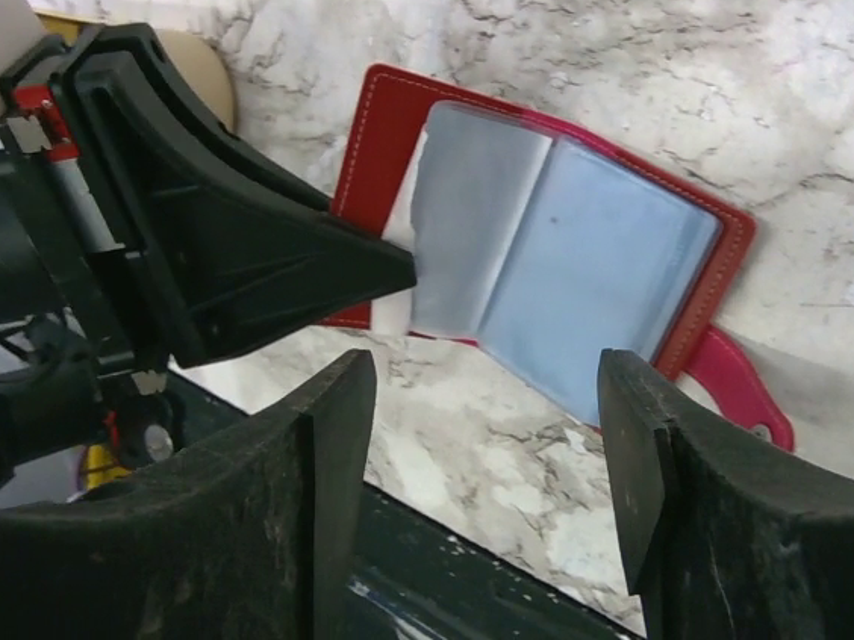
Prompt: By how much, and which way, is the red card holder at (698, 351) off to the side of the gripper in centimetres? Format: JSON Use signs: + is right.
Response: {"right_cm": 7.2}

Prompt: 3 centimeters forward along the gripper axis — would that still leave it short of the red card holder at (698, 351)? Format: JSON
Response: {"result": true}

